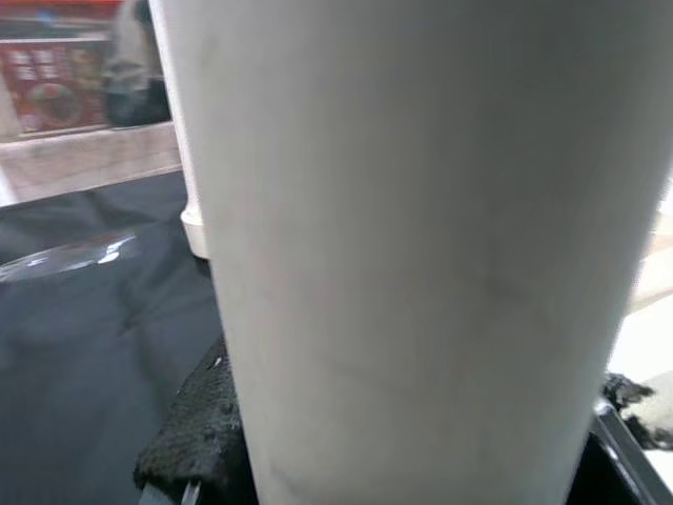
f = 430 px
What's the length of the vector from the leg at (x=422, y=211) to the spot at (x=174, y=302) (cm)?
My estimate is 29cm.
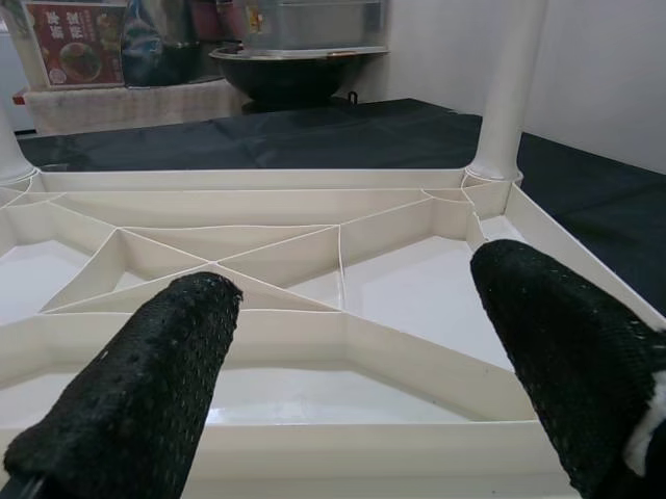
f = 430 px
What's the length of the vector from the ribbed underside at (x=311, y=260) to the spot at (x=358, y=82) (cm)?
My estimate is 86cm.
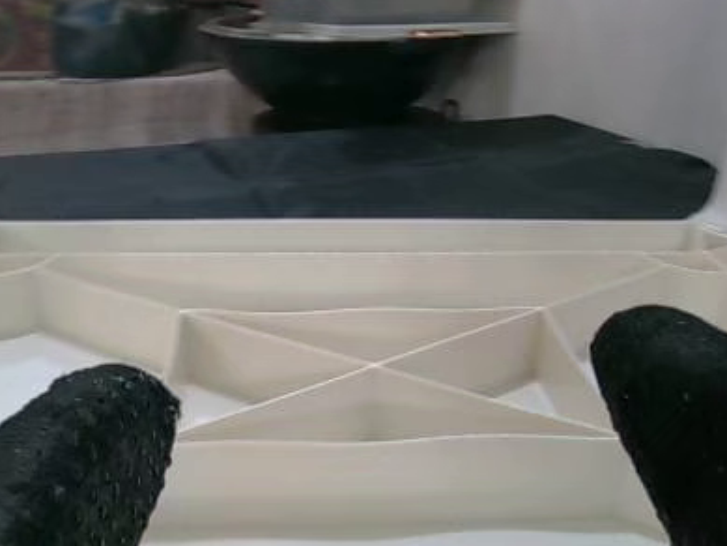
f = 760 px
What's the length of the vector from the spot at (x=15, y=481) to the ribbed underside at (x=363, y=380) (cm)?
My estimate is 19cm.
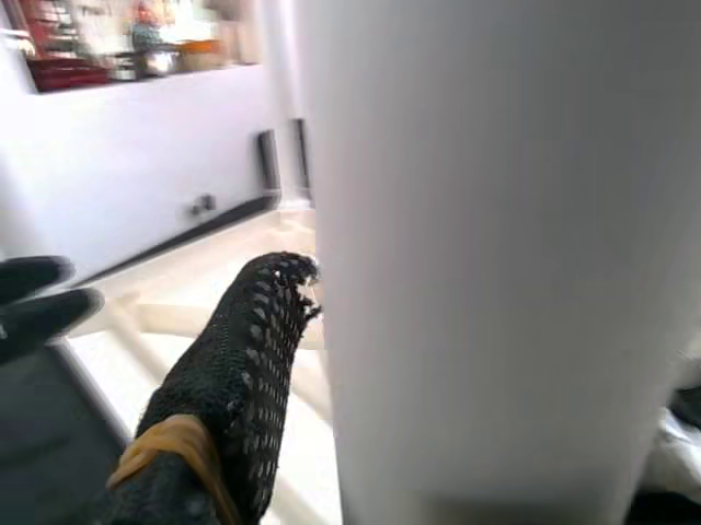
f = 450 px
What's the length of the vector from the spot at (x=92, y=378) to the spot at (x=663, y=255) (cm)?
My estimate is 44cm.
